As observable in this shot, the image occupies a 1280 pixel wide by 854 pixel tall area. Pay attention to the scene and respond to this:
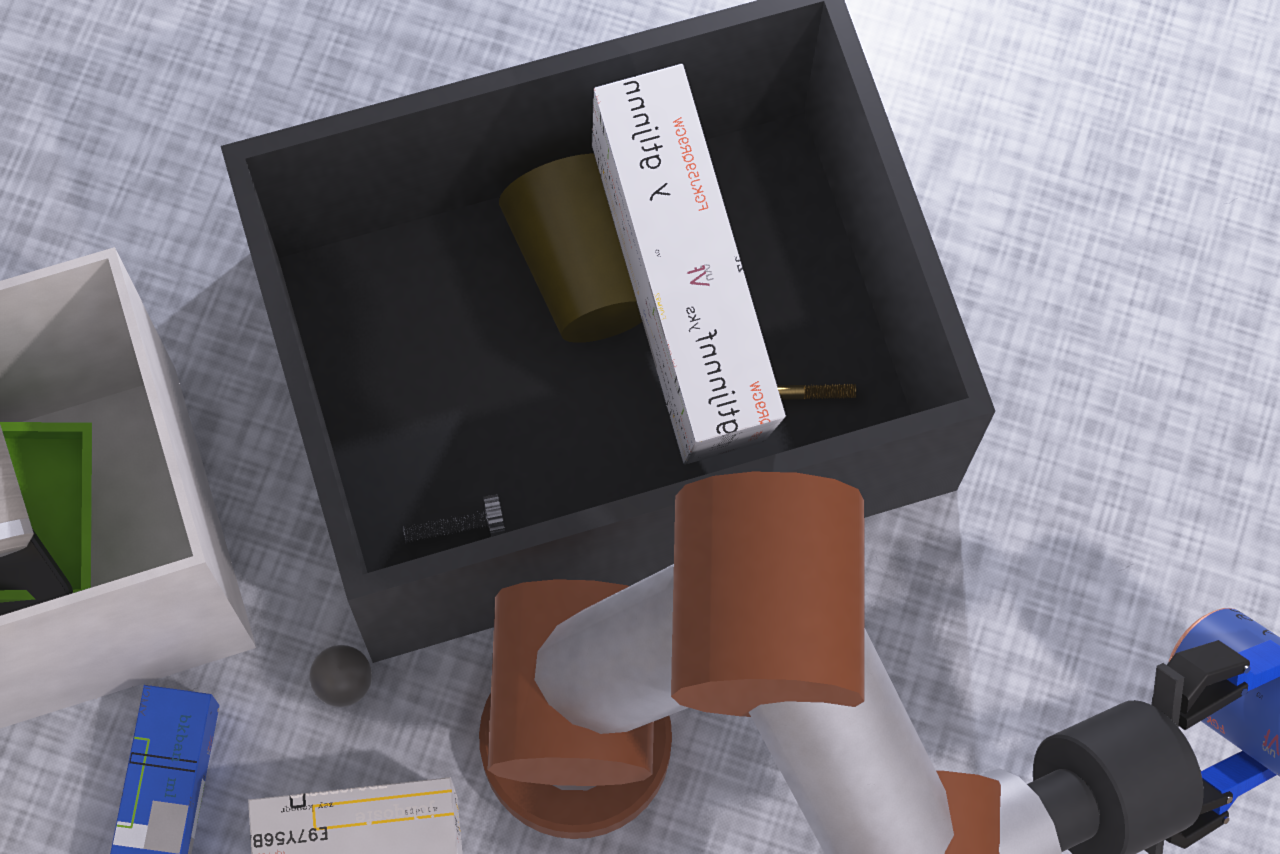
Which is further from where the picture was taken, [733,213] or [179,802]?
[733,213]

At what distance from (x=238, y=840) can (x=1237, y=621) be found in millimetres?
631

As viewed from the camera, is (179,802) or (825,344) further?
(825,344)

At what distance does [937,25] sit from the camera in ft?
5.79

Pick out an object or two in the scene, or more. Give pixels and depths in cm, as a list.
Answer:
- cup [572, 248]: 162.2 cm
- box [684, 265]: 146.5 cm

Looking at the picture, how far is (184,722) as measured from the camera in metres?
1.57

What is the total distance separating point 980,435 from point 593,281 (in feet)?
0.88

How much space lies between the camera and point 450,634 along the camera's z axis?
1.61 metres

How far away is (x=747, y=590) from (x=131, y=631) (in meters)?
0.48

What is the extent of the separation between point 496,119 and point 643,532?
28.8 cm

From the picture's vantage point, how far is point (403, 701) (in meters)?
1.61

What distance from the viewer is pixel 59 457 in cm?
157.5

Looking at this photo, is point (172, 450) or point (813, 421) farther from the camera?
point (813, 421)

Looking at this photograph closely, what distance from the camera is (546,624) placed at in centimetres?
139.4

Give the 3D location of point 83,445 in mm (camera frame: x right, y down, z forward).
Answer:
(-346, 11, 1560)

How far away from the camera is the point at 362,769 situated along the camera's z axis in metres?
1.60

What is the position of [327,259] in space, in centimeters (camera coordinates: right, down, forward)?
(-21.2, -11.3, 170.1)

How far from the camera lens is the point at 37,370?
5.217ft
